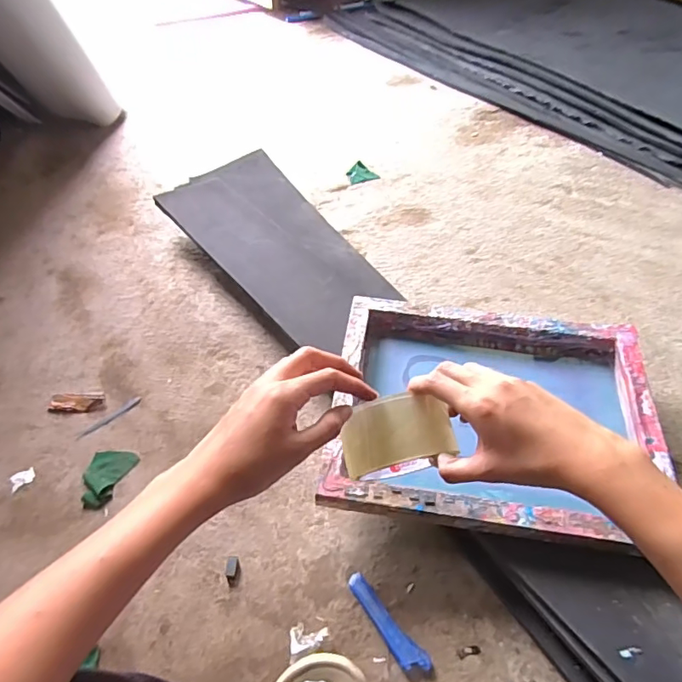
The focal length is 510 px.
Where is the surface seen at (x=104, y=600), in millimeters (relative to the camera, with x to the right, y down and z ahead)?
(-117, 128, 253)

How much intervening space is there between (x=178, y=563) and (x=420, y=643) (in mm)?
327

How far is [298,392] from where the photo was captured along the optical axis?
337mm

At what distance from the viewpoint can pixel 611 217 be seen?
115.4 centimetres

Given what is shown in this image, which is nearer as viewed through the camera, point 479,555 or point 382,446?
point 382,446

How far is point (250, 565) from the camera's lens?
2.233 ft

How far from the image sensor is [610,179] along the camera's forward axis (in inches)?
48.54

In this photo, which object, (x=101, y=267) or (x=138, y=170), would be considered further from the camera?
(x=138, y=170)

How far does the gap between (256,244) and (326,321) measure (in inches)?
9.78

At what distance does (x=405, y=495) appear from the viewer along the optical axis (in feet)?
2.11

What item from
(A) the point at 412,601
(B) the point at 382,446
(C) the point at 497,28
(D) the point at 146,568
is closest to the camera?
(D) the point at 146,568

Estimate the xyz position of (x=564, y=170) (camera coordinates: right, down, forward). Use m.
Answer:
(0.546, -0.417, 1.254)

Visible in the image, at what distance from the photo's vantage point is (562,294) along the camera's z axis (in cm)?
99.8

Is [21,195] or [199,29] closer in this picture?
[21,195]

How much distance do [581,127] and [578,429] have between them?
1281 mm

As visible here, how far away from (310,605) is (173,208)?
78.9 centimetres

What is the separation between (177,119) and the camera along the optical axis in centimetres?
139.4

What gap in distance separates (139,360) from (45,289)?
283 mm

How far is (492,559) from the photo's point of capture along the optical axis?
0.66m

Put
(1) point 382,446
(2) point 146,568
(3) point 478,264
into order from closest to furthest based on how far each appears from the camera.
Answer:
(2) point 146,568 → (1) point 382,446 → (3) point 478,264

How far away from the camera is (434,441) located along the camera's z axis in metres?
0.38

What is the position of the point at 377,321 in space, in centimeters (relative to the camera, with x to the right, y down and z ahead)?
(6.0, -3.1, 83.5)

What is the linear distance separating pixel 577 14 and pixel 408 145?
96.5cm
